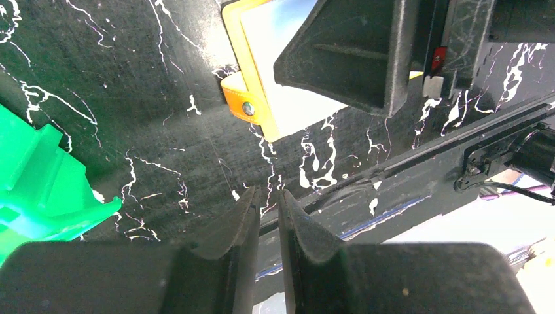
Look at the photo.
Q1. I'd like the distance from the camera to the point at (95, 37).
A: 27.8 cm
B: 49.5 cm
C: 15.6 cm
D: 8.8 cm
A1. C

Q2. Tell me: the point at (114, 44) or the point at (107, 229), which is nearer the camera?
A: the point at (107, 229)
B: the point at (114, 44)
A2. B

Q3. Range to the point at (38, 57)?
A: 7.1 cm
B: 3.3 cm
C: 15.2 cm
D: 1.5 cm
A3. C

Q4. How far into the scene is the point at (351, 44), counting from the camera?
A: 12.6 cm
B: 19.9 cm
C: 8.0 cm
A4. A

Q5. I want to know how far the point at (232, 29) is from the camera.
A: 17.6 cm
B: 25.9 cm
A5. A

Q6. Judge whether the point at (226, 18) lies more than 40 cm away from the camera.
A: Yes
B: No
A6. B

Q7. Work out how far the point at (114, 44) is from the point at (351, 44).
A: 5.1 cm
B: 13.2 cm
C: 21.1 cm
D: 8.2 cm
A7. B

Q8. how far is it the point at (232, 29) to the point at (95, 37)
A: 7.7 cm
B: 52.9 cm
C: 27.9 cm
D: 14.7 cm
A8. A

